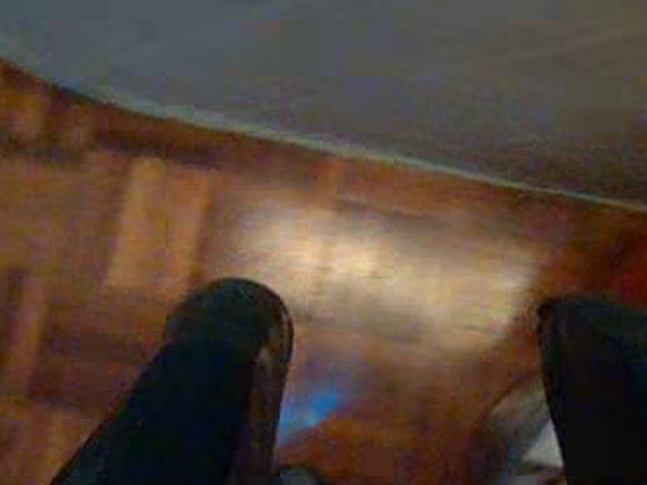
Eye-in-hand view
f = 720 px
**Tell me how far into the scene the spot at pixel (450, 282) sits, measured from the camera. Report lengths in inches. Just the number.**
25.9

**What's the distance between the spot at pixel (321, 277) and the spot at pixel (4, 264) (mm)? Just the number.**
296

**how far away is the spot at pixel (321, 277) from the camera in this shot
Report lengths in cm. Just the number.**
67.2

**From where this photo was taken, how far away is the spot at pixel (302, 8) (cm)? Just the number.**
35.2

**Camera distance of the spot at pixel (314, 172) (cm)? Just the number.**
67.6

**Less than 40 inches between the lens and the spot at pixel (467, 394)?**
yes

